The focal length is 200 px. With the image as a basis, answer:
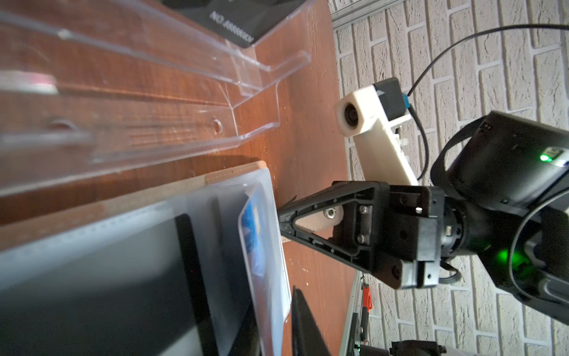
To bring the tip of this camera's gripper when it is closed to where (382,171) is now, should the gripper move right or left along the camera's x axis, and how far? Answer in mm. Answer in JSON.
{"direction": "right", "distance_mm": 91}

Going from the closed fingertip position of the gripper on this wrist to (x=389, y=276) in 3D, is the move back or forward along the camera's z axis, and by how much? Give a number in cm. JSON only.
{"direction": "forward", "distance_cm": 4.5}

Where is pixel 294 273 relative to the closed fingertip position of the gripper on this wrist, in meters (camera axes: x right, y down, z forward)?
(0.015, 0.026, 0.092)

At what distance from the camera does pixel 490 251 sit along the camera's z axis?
18.2cm

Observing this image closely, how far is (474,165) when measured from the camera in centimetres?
16.1

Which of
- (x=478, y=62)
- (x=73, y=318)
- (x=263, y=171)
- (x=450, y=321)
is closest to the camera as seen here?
(x=73, y=318)

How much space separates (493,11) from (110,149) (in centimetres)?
81.3

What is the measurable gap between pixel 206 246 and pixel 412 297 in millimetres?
755

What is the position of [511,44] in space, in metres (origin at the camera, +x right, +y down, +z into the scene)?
(0.556, -0.316, 0.478)

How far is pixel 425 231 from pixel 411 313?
2.246ft

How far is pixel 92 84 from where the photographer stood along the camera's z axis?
61mm

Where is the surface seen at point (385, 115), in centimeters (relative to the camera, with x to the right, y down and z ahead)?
(8.5, -5.2, 15.9)

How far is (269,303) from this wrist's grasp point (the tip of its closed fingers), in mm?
9

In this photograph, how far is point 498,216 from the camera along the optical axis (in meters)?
0.179

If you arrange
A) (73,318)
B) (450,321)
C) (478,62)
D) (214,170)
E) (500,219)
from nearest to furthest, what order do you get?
(73,318) → (214,170) → (500,219) → (478,62) → (450,321)

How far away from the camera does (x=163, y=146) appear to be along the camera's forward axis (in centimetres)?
8.0

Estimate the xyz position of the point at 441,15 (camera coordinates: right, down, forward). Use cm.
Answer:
(43.2, -42.2, 53.0)

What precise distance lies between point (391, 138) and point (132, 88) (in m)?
0.167

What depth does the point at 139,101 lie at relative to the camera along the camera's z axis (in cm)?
7.2

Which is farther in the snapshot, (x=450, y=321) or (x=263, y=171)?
(x=450, y=321)

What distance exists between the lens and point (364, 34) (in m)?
0.612

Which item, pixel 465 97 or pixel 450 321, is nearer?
pixel 465 97

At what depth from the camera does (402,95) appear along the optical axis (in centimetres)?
16.1

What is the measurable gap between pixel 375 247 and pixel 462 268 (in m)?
0.626

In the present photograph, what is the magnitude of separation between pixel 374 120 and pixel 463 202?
0.359ft

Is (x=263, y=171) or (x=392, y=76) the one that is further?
(x=392, y=76)

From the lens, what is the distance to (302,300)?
0.275ft
